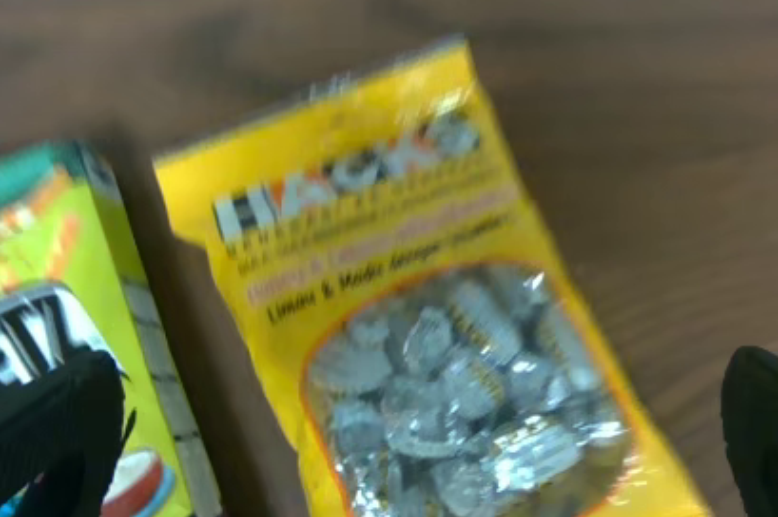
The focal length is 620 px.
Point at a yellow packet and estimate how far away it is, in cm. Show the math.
Position in the image: (459, 411)
Edges: (275, 414), (566, 272)
Apparent size = √((566 - 275)² + (414 - 272)²) = 324 px
Real size ≈ 9.9 cm
Distance from the camera = focal length · real size / apparent size = 620 · 9.9 / 324 = 18.9 cm
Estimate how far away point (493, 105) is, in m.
0.230
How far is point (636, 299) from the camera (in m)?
0.209
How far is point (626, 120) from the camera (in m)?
0.231
